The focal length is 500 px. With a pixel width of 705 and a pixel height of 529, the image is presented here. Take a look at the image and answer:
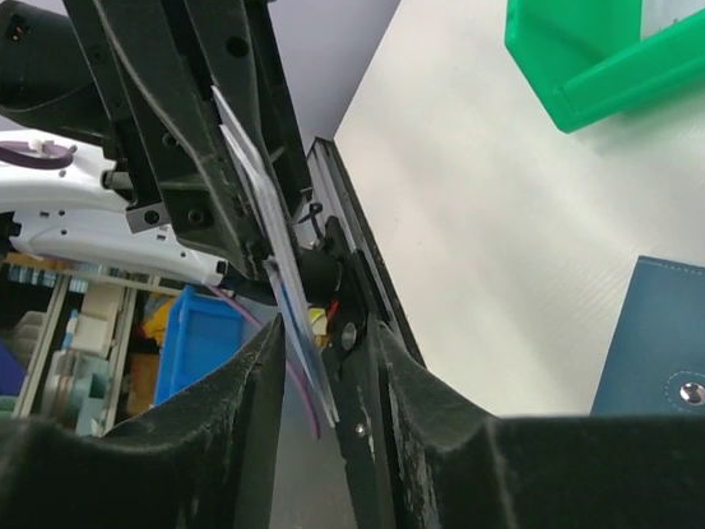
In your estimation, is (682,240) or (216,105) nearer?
(216,105)

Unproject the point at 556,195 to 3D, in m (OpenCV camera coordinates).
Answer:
(0.138, -0.047, 0.340)

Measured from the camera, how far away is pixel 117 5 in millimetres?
163

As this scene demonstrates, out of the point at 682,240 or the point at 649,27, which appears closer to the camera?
the point at 682,240

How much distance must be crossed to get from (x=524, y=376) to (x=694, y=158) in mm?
161

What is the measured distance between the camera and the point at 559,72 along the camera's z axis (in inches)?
11.58

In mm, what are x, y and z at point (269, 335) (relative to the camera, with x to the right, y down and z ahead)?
(-21, 18, 128)

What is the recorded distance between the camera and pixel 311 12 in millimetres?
673

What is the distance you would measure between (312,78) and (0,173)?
47.6 centimetres

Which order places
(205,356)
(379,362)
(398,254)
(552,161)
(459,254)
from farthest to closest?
(205,356)
(398,254)
(459,254)
(552,161)
(379,362)

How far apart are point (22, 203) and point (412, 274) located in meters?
0.335

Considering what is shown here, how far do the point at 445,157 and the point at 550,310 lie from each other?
20.0 centimetres

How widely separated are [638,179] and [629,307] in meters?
0.080

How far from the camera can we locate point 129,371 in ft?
8.084

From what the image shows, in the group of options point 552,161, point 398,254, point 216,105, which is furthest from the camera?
point 398,254

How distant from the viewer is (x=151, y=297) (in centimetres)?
279.0

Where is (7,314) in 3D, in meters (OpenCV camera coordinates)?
(-1.743, 0.251, 2.476)

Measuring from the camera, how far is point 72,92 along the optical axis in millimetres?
230

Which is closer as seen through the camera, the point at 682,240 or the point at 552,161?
the point at 682,240

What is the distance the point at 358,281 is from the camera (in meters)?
0.557

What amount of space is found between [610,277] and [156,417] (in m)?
0.279

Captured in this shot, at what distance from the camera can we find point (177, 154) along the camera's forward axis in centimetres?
18.7

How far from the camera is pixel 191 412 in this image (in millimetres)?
81
